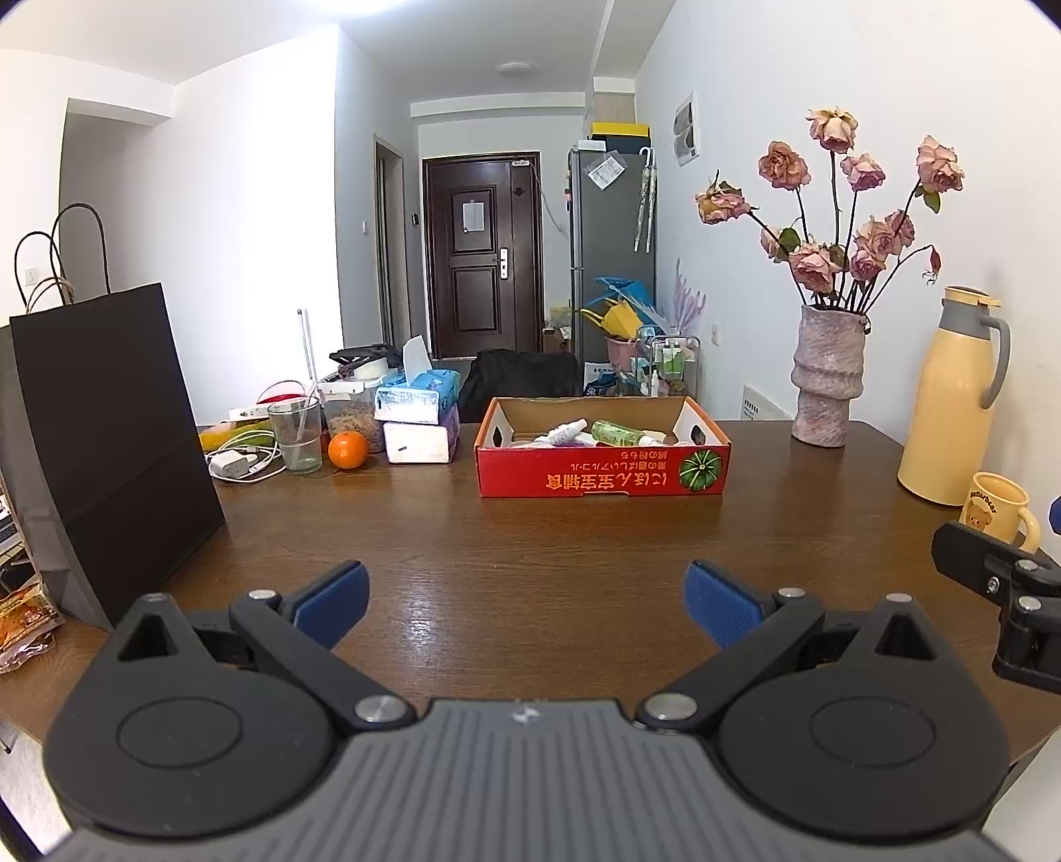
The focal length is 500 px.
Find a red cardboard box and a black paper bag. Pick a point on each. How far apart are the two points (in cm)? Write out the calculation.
Red cardboard box: pixel (687, 468), depth ~ 59.8 cm
Black paper bag: pixel (108, 489), depth ~ 36.1 cm
Offset across the image ~ 61.7 cm
Depth offset = 59.8 - 36.1 = 23.7 cm
Total distance = sqrt(offset across the image**2 + depth offset**2) = sqrt(61.7**2 + 23.7**2) = 66.1 cm
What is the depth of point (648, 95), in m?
2.651
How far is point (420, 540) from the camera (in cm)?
53.6
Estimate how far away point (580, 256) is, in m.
3.043
